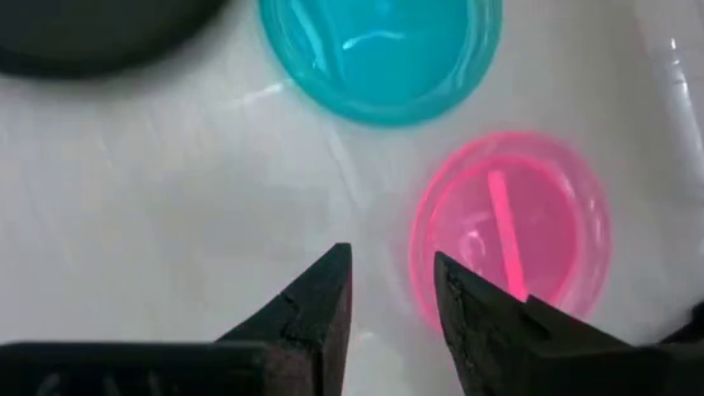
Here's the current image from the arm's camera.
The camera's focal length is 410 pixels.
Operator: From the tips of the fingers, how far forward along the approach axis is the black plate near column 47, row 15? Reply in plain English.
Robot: The forward distance from the fingertips along the gripper's pointing direction to the black plate near column 47, row 15 is 13.5 cm.
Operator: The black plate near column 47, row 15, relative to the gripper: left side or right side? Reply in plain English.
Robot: In this image, the black plate near column 47, row 15 sits on the gripper's left.
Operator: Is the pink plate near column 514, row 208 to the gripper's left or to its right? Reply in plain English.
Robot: With the gripper as reference, the pink plate near column 514, row 208 sits to the right.
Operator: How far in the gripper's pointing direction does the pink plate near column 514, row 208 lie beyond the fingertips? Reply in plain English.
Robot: The forward distance from the fingertips along the gripper's pointing direction to the pink plate near column 514, row 208 is 17.8 cm.
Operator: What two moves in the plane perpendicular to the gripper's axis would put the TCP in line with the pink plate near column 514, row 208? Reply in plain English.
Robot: Aligning the claw with the pink plate near column 514, row 208 in the tool frame takes 11.0 cm to the right and 6.3 cm down.
